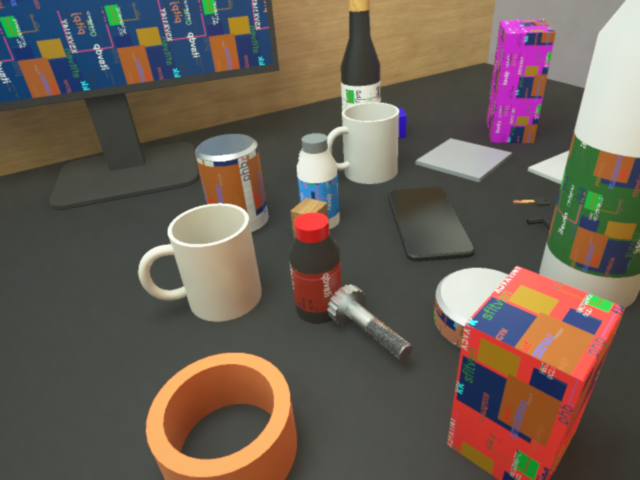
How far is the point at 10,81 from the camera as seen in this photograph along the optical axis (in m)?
0.64

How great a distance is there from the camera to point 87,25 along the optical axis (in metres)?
0.63

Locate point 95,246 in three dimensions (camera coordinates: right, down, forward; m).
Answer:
(-0.285, 0.008, 0.590)

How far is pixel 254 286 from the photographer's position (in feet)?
1.53

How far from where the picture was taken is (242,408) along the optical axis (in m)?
0.38

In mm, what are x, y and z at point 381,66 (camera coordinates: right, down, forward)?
(138, -389, 1043)

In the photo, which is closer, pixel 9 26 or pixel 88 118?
pixel 9 26

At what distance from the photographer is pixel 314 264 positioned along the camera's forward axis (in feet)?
1.34

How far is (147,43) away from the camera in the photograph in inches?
26.19

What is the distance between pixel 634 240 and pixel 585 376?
217mm

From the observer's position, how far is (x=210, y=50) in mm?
694

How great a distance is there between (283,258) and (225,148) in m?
0.14

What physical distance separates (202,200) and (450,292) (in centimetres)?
39.6

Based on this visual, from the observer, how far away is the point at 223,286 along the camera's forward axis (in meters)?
0.44

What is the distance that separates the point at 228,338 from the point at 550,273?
31.9 centimetres

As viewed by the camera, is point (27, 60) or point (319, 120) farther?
point (319, 120)

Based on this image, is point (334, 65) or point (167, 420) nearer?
point (167, 420)
